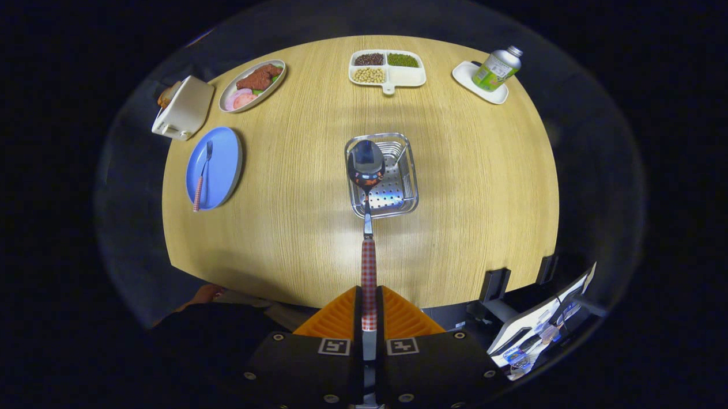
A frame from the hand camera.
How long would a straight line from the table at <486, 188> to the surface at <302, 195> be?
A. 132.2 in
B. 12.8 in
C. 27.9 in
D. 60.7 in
B.
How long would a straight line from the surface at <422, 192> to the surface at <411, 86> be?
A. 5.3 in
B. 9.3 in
B.
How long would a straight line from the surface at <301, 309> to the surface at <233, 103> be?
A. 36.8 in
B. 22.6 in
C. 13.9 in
B.
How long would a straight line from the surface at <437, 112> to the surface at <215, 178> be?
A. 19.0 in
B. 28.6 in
A.
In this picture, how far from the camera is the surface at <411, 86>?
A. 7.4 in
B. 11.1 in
B.
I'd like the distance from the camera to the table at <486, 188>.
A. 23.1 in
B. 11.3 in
B.
